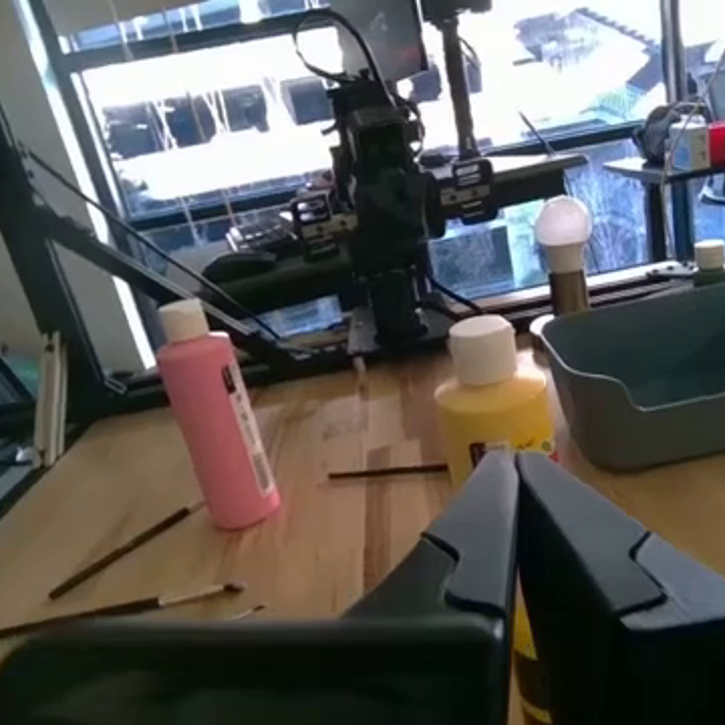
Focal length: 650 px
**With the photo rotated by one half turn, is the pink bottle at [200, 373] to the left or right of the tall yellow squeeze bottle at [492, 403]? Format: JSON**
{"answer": "right"}

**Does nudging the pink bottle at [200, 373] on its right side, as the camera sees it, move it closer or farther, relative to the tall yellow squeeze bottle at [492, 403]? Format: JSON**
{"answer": "farther"}

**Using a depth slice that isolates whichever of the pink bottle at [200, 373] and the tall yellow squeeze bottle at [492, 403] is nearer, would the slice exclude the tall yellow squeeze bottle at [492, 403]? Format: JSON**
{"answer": "no"}

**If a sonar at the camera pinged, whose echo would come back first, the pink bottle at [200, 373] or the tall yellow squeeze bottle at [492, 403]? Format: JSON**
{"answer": "the tall yellow squeeze bottle"}

